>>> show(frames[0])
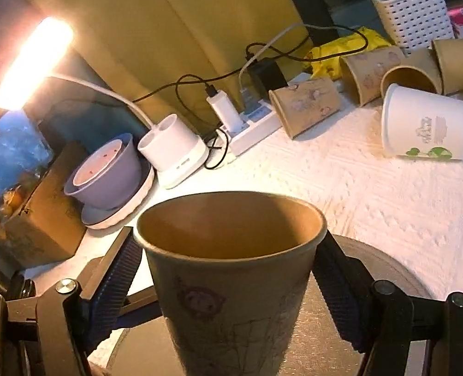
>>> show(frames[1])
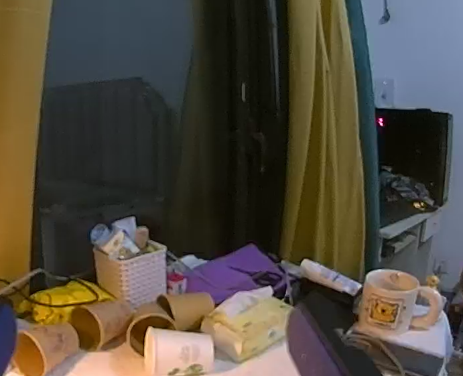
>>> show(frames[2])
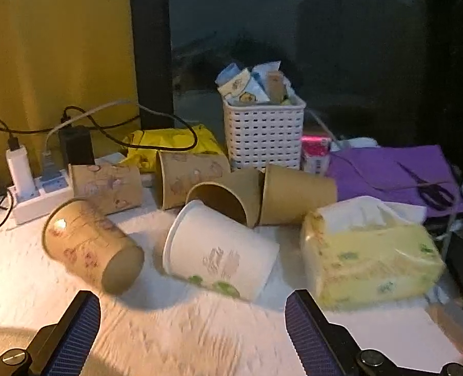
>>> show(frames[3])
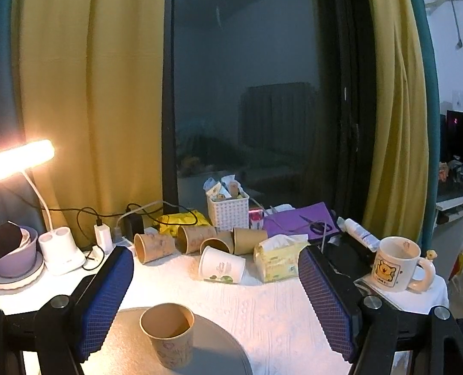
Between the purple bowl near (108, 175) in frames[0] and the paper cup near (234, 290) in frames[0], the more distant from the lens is the purple bowl.
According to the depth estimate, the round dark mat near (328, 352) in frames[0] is 17.4cm from the camera.
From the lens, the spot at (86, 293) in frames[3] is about 7.9cm away.
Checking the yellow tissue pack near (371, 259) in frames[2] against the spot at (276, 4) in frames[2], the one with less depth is the yellow tissue pack near (371, 259) in frames[2].
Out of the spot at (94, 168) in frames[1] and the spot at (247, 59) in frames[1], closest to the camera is the spot at (94, 168) in frames[1].
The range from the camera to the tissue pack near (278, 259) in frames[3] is 51.7cm.
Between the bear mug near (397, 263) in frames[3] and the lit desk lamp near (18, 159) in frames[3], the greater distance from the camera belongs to the bear mug.
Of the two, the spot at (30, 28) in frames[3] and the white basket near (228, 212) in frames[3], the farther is the white basket near (228, 212) in frames[3].
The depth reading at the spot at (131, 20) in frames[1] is 100.8cm.
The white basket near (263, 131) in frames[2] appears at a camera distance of 39.0cm.
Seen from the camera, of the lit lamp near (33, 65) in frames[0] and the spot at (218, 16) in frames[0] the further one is the spot at (218, 16) in frames[0].
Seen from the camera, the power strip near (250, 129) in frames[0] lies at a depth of 41.7cm.
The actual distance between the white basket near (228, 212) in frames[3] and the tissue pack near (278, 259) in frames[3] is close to 21.0cm.
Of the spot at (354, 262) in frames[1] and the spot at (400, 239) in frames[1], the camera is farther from the spot at (400, 239) in frames[1].
